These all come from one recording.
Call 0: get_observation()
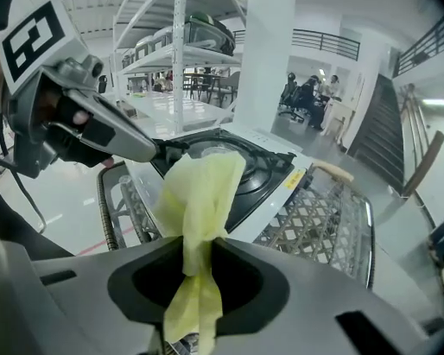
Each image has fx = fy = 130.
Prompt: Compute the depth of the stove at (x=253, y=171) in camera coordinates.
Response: ~8.3in

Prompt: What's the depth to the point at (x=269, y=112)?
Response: ~35.4in

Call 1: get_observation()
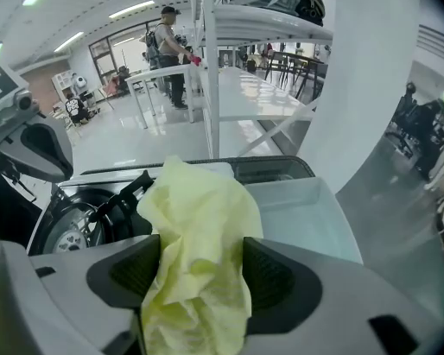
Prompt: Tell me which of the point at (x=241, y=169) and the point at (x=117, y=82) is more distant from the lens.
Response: the point at (x=117, y=82)

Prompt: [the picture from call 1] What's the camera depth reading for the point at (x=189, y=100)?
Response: ~63.3in

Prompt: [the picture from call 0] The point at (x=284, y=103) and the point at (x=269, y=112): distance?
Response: ~119.1in

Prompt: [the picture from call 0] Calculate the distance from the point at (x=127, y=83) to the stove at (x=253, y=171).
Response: ~100.5in

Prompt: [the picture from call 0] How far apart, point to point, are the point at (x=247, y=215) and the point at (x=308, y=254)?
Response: ~7.0in

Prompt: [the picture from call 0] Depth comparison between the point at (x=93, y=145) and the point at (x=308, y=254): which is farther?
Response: the point at (x=308, y=254)

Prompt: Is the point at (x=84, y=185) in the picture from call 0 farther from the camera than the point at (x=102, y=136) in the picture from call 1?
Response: no

